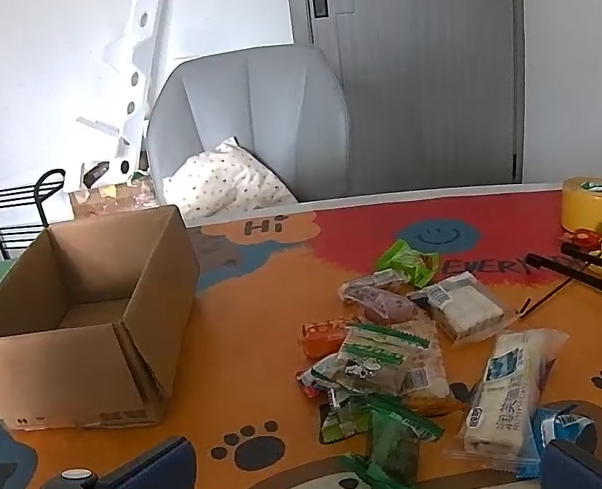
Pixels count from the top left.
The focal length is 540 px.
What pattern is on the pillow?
small dark spots
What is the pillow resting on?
The pillow is on the grey chair.
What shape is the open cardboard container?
rectangular box
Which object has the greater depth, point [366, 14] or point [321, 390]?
Point [366, 14].
